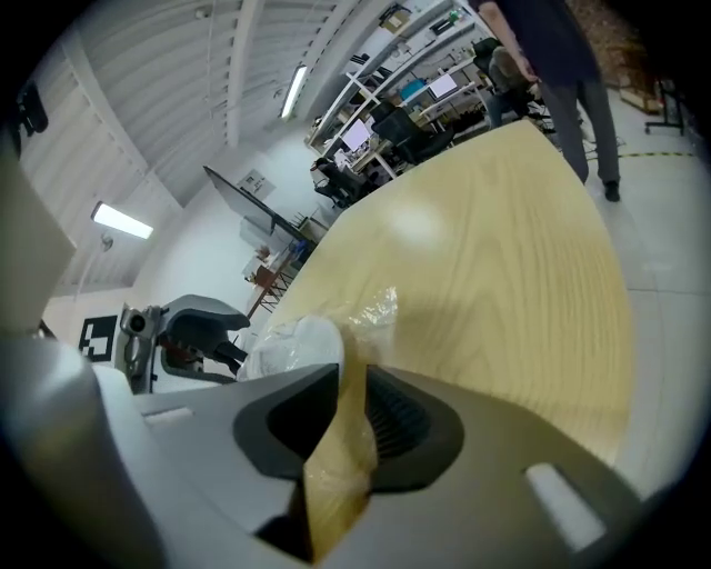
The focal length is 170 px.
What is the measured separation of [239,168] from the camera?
2.433 m

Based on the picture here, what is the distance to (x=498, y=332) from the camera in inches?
3.09

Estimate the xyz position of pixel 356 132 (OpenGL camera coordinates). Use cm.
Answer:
(3.0, 249.7, -226.4)

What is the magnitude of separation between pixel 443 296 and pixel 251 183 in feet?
11.964

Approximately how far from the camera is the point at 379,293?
184mm

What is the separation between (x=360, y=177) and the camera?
7.228ft

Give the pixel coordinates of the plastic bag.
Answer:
[339, 445]

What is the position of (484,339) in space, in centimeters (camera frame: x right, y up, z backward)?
(7.8, -3.5, -8.3)

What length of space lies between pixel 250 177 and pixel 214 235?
4.132 feet

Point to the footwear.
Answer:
(294, 345)

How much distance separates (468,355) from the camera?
0.279 feet

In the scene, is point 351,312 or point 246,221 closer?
point 351,312

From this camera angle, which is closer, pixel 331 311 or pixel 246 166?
pixel 331 311

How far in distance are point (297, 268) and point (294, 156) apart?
2.571 m

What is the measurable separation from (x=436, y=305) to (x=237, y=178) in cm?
373.2

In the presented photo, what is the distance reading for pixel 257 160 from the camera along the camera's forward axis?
2.608 metres

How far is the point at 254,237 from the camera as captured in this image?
237.7 centimetres

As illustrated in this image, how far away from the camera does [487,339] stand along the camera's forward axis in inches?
3.22

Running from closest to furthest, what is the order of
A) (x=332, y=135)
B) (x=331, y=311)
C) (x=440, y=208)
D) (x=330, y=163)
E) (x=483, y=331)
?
(x=483, y=331) < (x=440, y=208) < (x=331, y=311) < (x=330, y=163) < (x=332, y=135)
